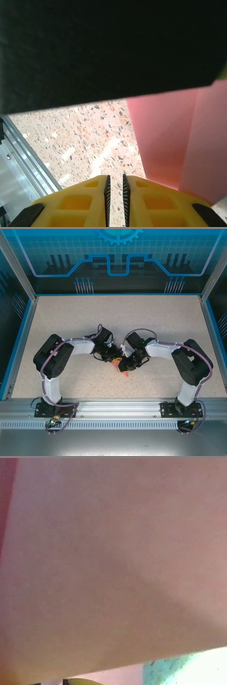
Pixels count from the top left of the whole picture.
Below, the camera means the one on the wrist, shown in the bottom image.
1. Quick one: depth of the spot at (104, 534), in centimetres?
8.2
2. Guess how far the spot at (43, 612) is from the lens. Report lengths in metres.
0.082
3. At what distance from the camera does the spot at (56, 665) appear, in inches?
3.7
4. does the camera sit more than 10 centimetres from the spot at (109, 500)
No
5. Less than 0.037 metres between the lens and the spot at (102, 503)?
No
